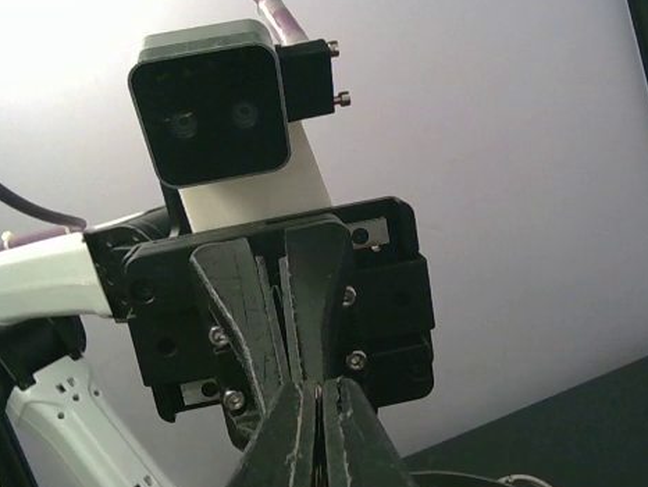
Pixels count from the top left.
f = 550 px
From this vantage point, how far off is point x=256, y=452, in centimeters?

Roughly 6.6 cm from the viewpoint.

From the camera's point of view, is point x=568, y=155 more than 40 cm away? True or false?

True.

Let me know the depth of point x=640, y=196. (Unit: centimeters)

It's 81.9 cm away.

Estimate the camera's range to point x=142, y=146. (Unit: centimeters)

It's about 67.7 cm away.

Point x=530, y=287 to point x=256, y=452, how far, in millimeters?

Looks like 802 mm.

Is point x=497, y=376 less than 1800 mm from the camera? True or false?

True.

